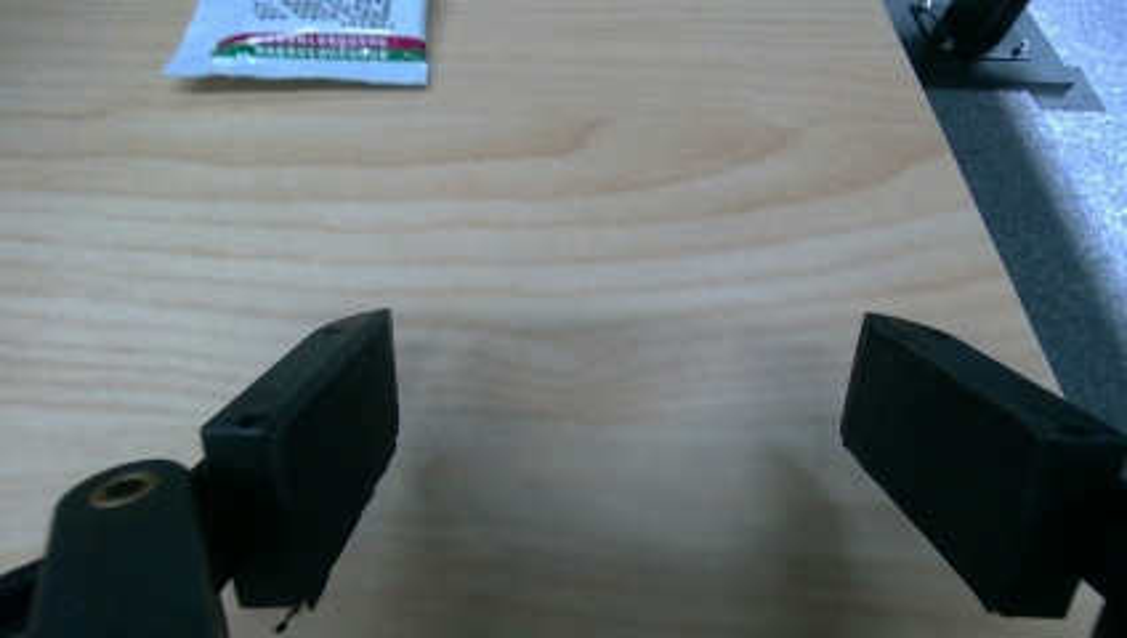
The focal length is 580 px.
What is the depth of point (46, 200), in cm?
14.1
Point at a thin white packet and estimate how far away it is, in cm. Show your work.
Pixel: (354, 41)
Edges: (182, 42), (423, 42)
Size in the image = 423 − 182 = 241 px
True size ≈ 6.9 cm
Distance from the camera = focal length × true size / size in the image = 580 × 6.9 / 241 = 16.6 cm
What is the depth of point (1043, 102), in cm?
107.9
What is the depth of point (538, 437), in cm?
11.3
